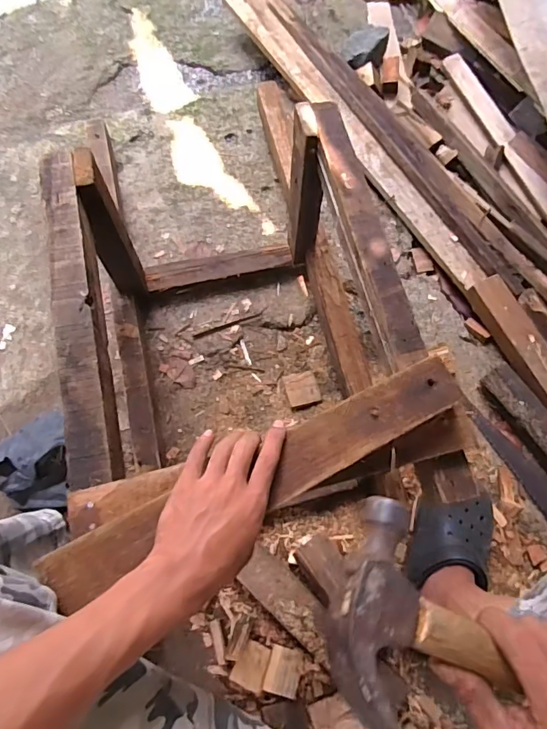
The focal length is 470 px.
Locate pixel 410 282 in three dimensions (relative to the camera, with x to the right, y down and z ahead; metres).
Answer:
(0.280, -0.168, 0.963)

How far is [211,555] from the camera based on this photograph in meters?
0.382

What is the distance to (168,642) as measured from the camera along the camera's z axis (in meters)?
0.762

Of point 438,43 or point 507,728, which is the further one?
point 438,43

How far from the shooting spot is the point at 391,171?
1.009 metres

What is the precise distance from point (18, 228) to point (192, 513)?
853 millimetres

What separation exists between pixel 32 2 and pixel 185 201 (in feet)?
2.420

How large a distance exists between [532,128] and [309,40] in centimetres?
53.5

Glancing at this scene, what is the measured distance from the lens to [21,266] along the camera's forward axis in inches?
37.68

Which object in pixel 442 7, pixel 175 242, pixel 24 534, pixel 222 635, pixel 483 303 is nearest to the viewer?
pixel 24 534

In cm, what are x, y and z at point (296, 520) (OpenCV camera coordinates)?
(4.0, 26.6, 80.8)

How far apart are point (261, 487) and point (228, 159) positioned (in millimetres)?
856

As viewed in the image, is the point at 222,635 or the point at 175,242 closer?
the point at 222,635

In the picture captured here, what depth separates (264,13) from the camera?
1.108m

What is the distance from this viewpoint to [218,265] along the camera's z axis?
927 mm

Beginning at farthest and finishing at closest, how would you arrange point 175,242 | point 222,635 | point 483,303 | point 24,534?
point 175,242
point 483,303
point 222,635
point 24,534

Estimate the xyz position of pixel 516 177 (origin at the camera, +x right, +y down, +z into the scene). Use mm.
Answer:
(525, -403, 1014)

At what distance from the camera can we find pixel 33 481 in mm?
718

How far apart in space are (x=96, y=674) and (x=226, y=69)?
127.3cm

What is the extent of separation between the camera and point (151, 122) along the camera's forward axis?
109.0cm

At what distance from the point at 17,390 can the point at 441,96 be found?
3.721 feet

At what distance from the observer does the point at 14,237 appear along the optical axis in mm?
980
